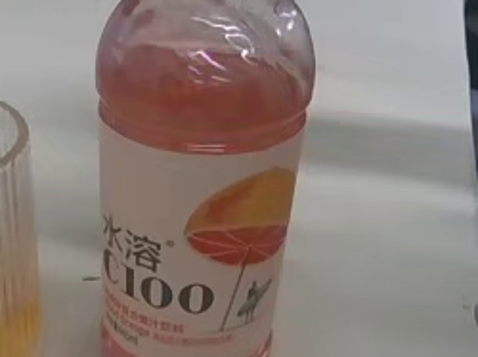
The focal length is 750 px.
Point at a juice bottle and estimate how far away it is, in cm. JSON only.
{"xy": [205, 54], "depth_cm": 19.2}
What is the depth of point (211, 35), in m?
0.192
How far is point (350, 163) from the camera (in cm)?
40.9
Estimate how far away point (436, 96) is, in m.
0.483
